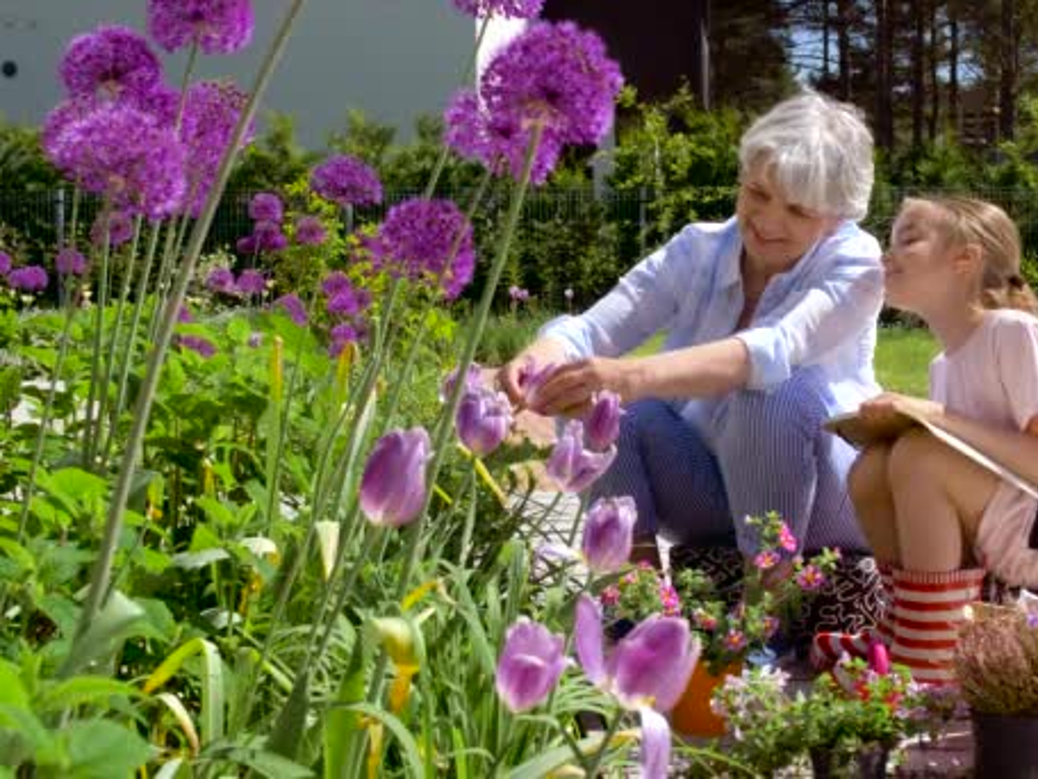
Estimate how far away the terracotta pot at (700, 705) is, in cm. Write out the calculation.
Endpoints: (706, 661), (686, 738)
Real span ≈ 10.5 cm
Apparent span = √((706 - 686)² + (738 - 661)²) = 80 px
Focal length ≈ 2030 px
Depth = focal length · real span / apparent span = 2030 · 10.5 / 80 = 266.4 cm
